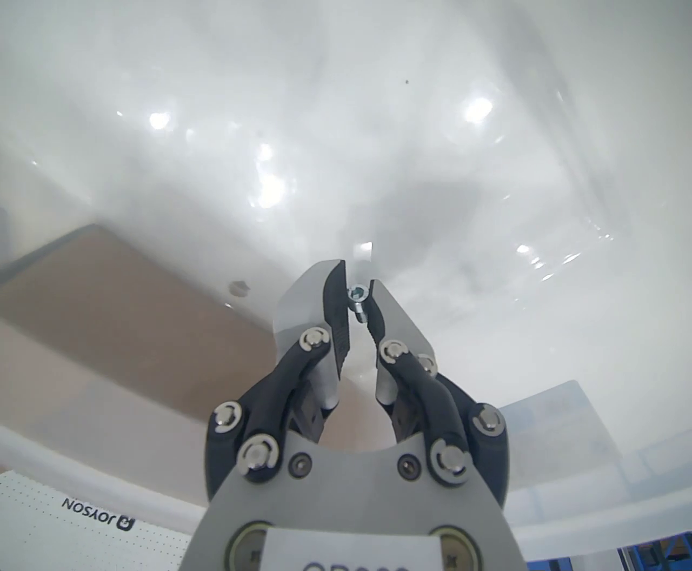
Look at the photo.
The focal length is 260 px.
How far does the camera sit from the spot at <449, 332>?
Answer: around 16.2 cm
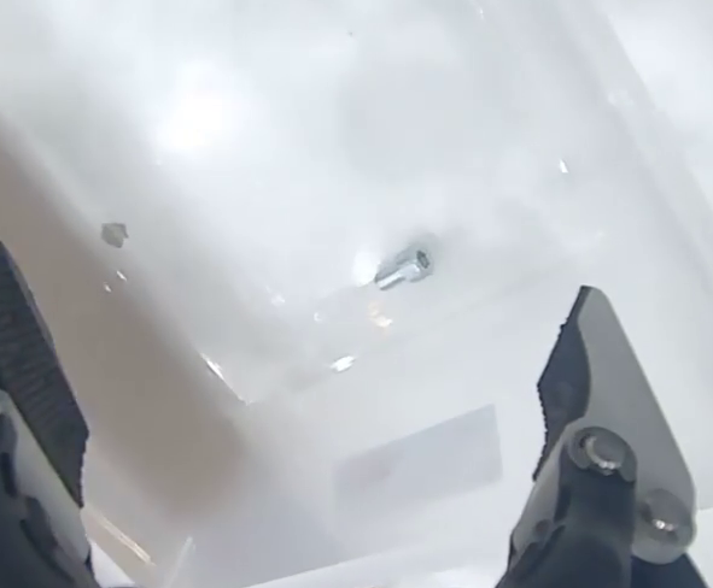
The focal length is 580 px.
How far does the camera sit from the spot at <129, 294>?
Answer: around 24.1 cm
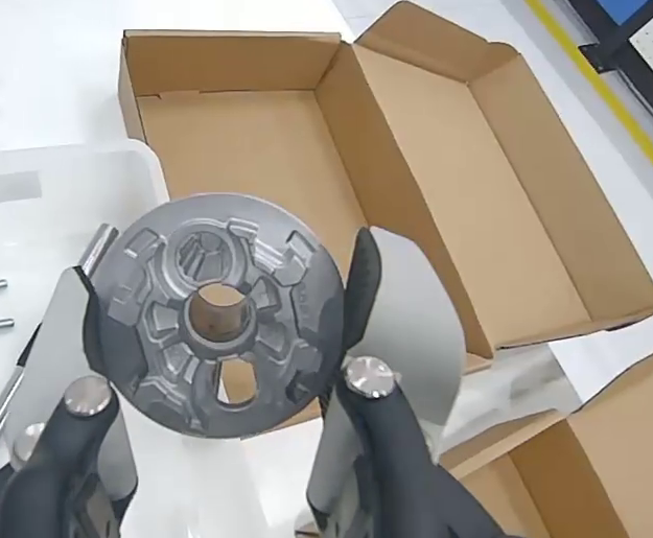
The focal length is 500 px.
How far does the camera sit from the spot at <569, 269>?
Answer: around 54.7 cm
